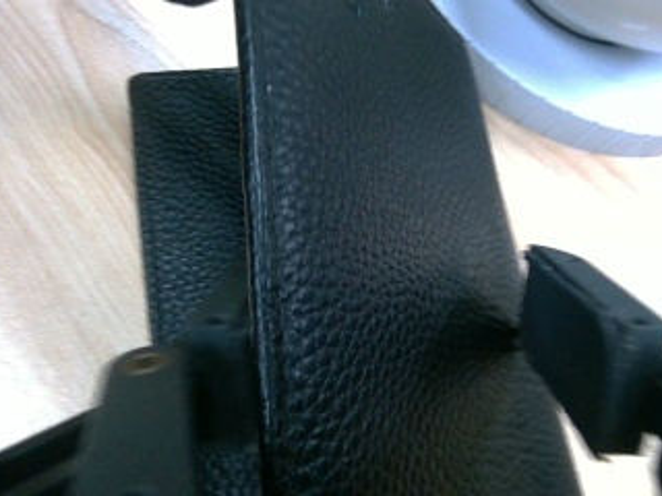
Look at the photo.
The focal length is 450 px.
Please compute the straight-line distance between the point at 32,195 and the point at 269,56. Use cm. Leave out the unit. 9
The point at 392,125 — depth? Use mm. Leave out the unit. 84
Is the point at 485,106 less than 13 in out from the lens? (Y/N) Y
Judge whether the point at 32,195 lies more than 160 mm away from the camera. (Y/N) N
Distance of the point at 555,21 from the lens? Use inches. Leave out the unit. 6
